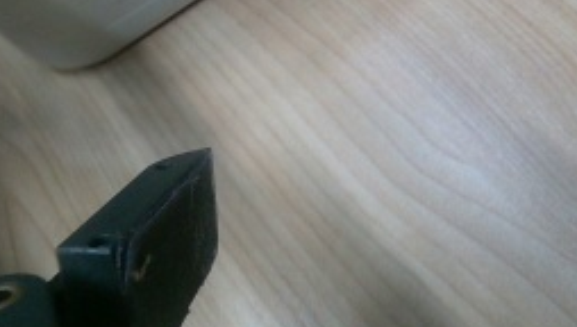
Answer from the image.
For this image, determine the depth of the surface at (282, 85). Around 0.185 m.
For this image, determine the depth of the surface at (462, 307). Around 0.135 m.
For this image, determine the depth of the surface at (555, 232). Around 0.137 m.
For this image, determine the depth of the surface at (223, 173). Around 0.175 m.
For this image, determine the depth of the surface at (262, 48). Around 0.196 m.
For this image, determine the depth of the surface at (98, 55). Around 0.206 m.
